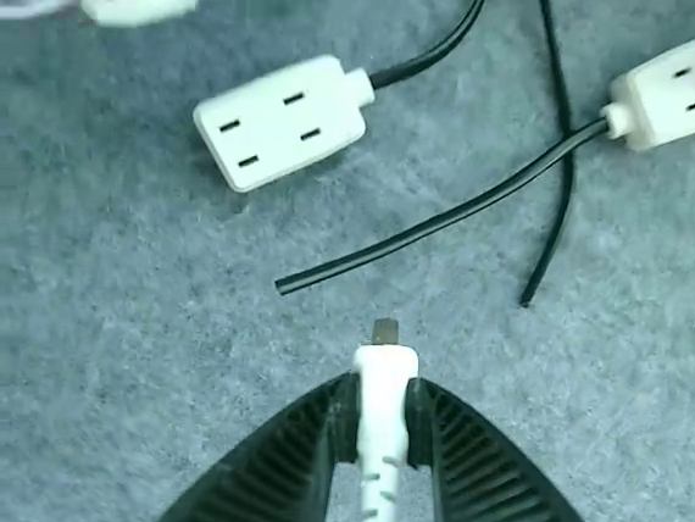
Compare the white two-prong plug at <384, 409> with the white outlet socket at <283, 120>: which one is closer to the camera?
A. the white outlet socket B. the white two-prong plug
B.
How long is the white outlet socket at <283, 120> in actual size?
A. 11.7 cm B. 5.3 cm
B.
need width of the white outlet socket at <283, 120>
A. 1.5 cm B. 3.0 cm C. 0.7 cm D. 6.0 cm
B.
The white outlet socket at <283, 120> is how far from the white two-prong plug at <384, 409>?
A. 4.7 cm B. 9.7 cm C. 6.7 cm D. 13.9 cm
B.
